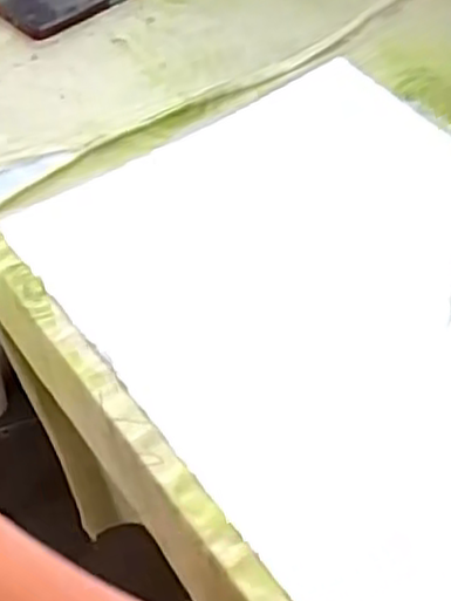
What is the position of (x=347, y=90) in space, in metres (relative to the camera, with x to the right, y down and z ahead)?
(0.089, -0.155, 0.634)

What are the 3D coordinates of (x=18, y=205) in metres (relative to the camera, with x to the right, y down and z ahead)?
(-0.143, -0.065, 0.563)

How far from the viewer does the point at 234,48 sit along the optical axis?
680 millimetres

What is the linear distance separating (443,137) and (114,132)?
0.237 m

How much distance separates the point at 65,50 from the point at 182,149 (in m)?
0.175

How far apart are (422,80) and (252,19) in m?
0.147

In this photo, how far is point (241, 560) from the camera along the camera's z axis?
400 millimetres

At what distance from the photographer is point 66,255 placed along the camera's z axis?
0.579m

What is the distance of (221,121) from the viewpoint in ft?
2.031

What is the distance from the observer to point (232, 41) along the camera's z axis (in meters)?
0.680

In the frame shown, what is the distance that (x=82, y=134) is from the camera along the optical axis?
60.9cm

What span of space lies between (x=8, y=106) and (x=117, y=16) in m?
0.142

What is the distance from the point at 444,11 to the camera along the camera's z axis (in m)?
0.710

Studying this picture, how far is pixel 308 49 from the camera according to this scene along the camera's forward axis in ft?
2.218

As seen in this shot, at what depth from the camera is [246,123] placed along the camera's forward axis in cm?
61.5

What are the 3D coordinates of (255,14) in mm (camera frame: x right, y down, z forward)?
(24, -235, 698)
